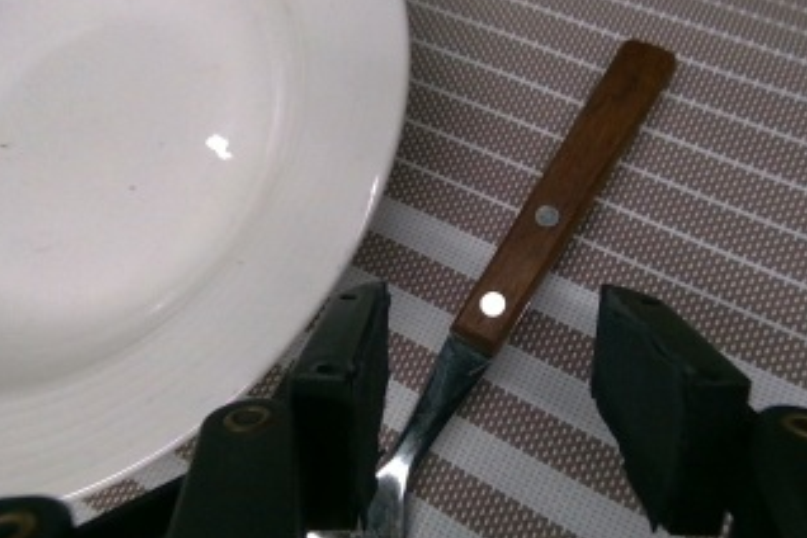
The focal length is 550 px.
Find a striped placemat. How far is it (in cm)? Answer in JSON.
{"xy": [785, 214], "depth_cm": 15.2}
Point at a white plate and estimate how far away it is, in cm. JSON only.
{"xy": [153, 123], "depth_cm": 17.8}
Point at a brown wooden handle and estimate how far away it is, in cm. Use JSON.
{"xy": [635, 79], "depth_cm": 15.9}
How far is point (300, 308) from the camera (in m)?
0.126
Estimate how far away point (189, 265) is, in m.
0.161
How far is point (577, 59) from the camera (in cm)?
17.4
